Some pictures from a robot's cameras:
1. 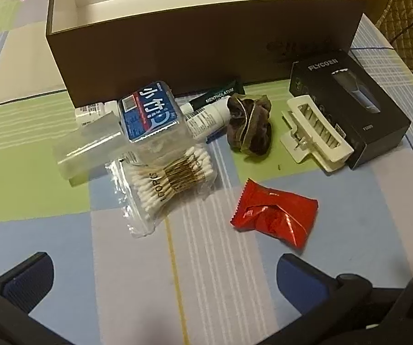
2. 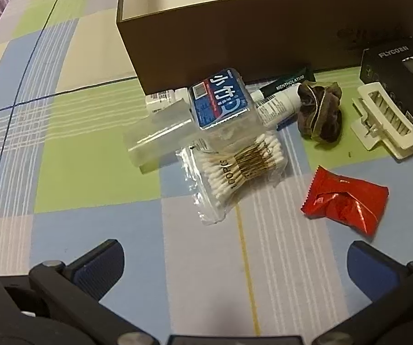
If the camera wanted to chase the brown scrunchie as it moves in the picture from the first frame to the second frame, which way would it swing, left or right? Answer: right
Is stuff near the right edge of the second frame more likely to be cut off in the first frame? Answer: no
